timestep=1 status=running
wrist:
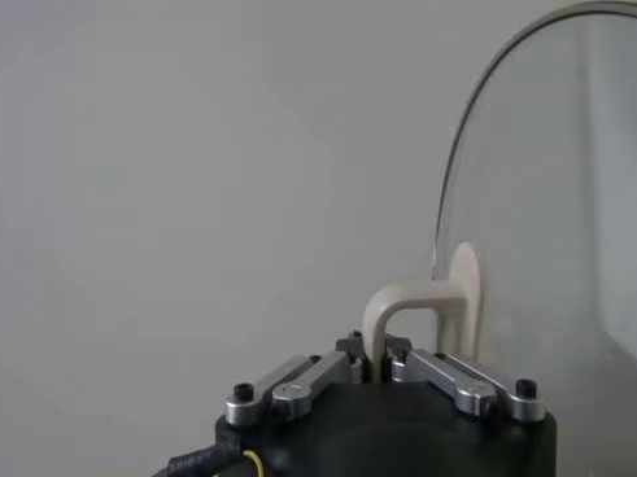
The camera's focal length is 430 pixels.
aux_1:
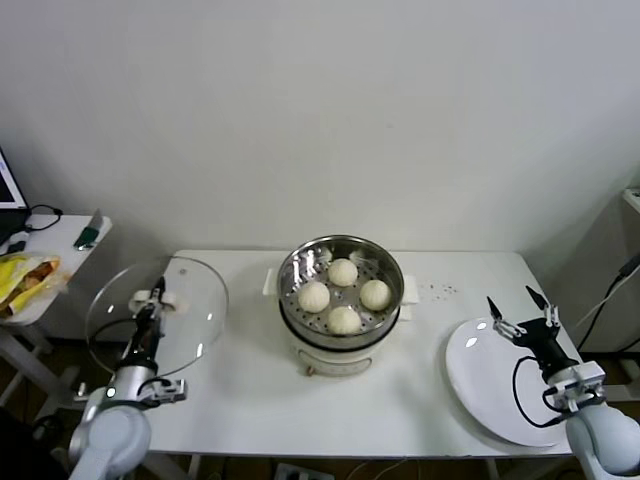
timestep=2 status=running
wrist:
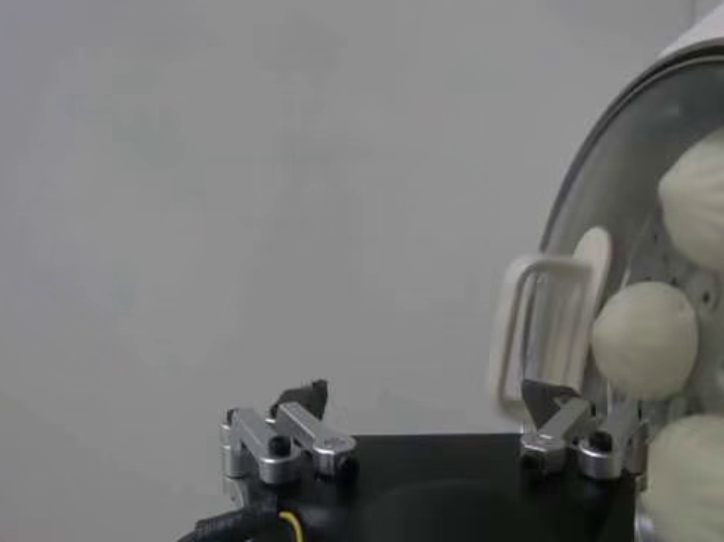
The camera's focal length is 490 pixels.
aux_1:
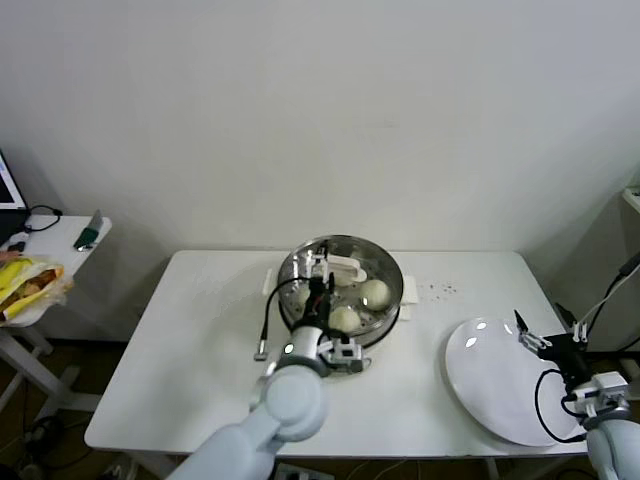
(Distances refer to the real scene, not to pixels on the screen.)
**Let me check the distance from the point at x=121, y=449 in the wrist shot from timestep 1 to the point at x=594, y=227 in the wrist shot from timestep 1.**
80.5 cm

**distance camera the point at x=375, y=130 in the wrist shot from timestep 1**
55.2 cm

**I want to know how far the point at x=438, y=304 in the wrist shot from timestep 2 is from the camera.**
54.8 cm

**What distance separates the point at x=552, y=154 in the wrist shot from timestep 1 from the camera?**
52.1 cm

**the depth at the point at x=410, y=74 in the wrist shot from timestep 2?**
55.7 cm

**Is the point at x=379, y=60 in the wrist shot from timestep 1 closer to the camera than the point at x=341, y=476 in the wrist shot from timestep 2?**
no

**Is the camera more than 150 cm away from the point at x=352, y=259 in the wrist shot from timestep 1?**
no

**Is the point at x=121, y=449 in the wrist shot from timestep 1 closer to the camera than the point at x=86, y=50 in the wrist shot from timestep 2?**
no

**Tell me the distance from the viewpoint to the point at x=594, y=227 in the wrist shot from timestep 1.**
51.3 cm

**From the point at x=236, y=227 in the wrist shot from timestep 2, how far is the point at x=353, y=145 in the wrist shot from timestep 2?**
16.0 cm

